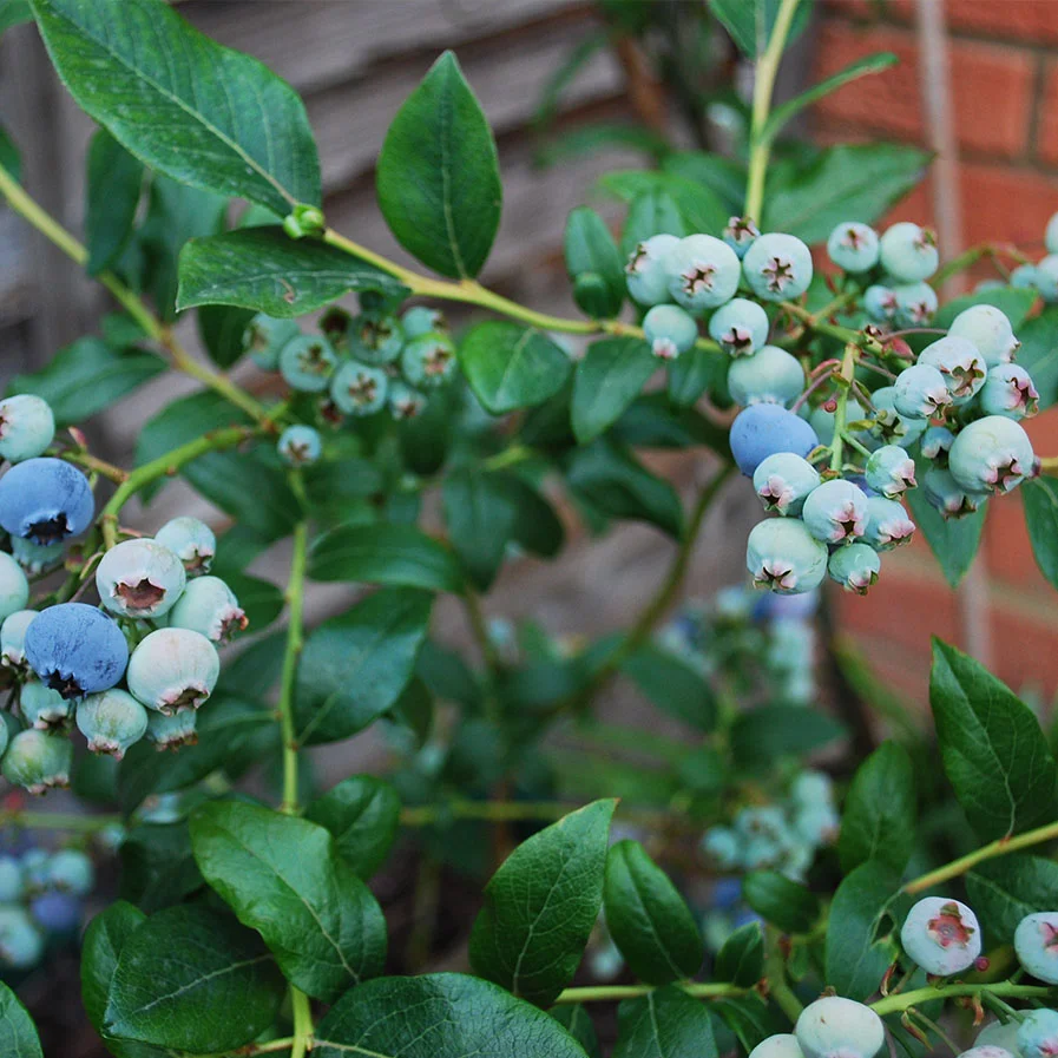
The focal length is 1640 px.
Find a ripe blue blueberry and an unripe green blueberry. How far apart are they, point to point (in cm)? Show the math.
Ripe blue blueberry: pixel (76, 649), depth ≈ 23.6 cm
Unripe green blueberry: pixel (173, 670), depth ≈ 24.0 cm
Gap in the image plane ≈ 1.4 cm
Depth gap = 24.0 - 23.6 = 0.4 cm
Distance = √(gap in the image plane² + depth gap²) = √(1.4² + 0.4²) = 1.5 cm
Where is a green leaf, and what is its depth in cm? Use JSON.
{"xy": [274, 273], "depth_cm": 26.2}
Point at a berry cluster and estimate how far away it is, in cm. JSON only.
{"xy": [354, 366], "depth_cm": 29.3}
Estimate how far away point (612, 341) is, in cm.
30.0
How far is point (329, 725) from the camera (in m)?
0.300
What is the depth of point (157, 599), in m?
0.243
